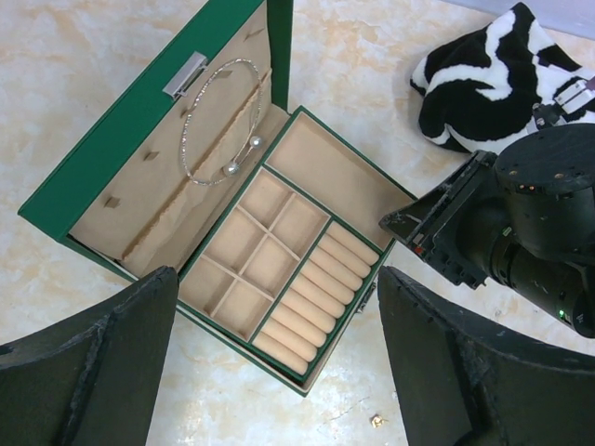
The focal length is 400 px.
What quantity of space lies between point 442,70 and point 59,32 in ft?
1.438

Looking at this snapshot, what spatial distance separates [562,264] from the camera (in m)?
0.237

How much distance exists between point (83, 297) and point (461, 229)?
35.6 centimetres

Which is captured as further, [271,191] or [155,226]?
[271,191]

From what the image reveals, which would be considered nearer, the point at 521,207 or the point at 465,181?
the point at 521,207

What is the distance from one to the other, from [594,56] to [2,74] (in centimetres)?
82.1

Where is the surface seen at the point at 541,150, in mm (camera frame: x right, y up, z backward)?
(129, 39, -218)

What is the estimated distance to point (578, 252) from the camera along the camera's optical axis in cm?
21.7

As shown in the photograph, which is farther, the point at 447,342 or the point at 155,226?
the point at 155,226

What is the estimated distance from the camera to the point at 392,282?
0.430 ft

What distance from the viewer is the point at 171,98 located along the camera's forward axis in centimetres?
21.9

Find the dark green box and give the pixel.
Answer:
(154, 104)

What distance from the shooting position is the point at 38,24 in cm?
42.5

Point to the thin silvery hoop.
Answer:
(230, 168)

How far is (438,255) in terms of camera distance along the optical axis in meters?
0.329

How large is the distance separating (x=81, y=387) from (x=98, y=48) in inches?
18.36

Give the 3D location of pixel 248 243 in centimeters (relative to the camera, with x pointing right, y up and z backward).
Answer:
(-4.7, -2.0, -38.4)

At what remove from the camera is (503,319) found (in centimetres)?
51.6

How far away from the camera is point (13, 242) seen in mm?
381
